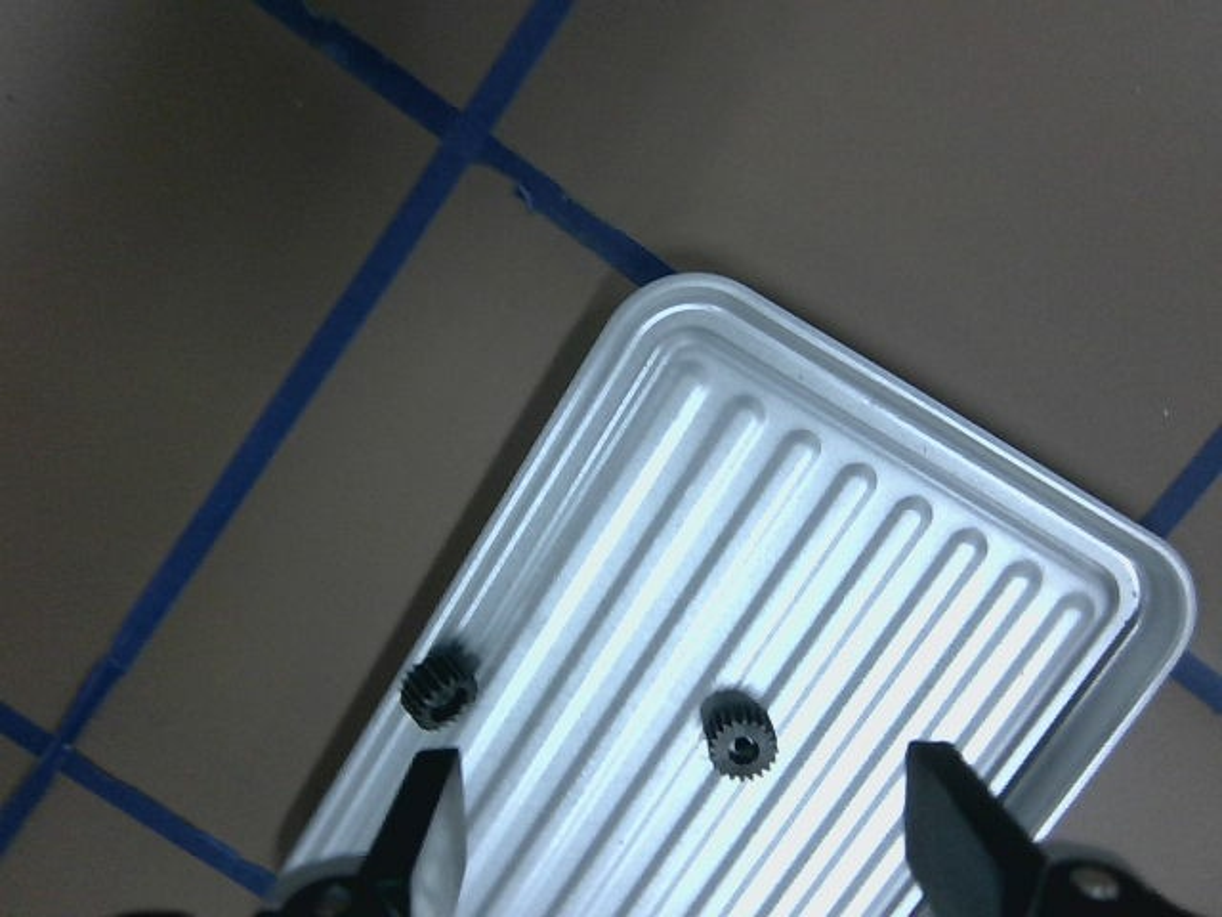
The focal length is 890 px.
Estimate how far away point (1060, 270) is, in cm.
25.9
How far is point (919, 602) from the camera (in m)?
0.276
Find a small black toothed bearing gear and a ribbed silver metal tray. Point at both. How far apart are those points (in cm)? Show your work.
Small black toothed bearing gear: pixel (440, 686), depth ≈ 26.5 cm
Ribbed silver metal tray: pixel (736, 511), depth ≈ 27.2 cm
Difference across the image ≈ 10.3 cm
Depth difference = 27.2 - 26.5 = 0.7 cm
Straight-line distance = √(difference across the image² + depth difference²) = √(10.3² + 0.7²) = 10.3 cm
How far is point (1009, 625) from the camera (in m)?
0.277
